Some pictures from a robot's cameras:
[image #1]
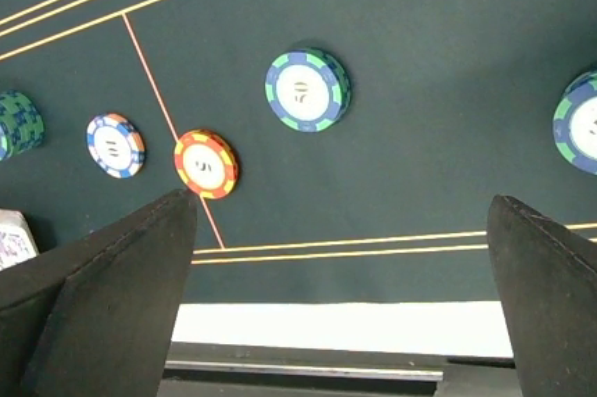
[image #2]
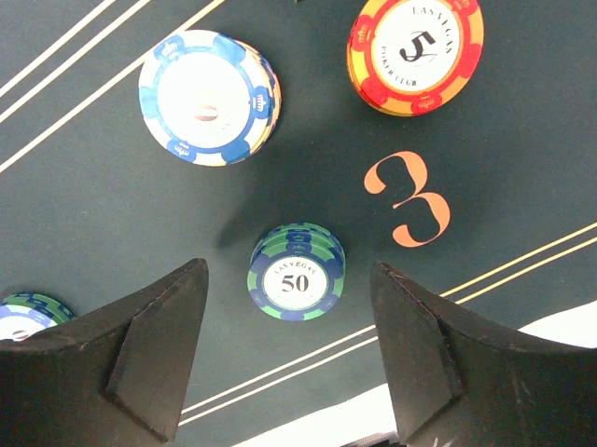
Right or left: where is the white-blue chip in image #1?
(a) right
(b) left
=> b
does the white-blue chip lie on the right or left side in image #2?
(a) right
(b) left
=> b
